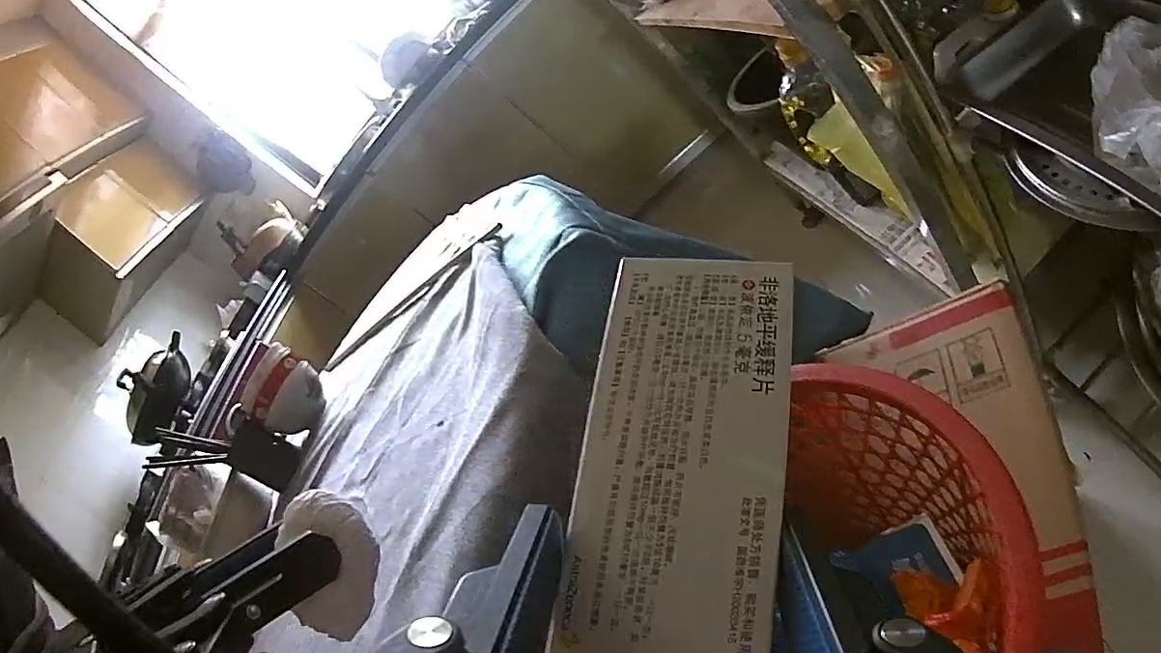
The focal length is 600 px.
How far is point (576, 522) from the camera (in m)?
0.120
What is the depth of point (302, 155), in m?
1.993
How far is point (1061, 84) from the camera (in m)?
0.350
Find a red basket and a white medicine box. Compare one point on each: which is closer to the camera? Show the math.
Red basket: at (920, 446), depth ≈ 23.7 cm
White medicine box: at (683, 485), depth ≈ 12.0 cm
Depths: 12.0 < 23.7
Closer to the camera: white medicine box
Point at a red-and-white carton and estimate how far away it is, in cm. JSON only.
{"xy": [987, 379], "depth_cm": 33.9}
